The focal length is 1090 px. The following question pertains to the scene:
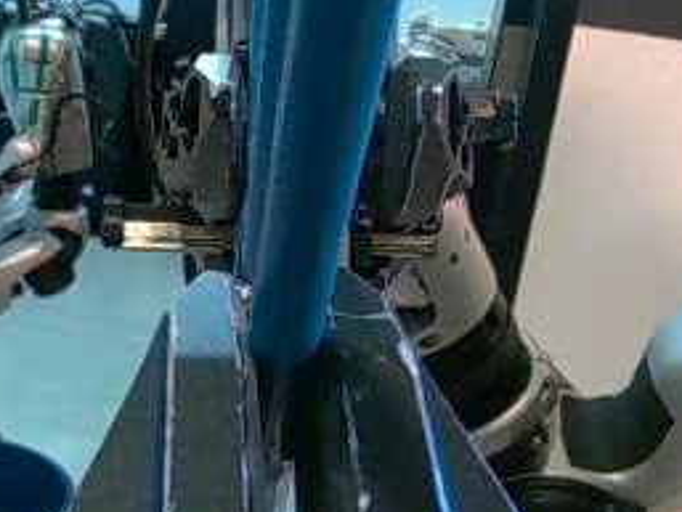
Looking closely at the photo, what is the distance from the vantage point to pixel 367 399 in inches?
3.20

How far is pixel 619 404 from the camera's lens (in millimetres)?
423

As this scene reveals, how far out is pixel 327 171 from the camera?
2.92 inches

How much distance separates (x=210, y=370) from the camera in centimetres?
8.6

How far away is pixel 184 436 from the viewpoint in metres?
0.08

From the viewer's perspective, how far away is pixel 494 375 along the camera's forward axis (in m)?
0.41

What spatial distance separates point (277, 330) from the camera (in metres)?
0.08

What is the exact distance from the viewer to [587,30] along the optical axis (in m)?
1.06
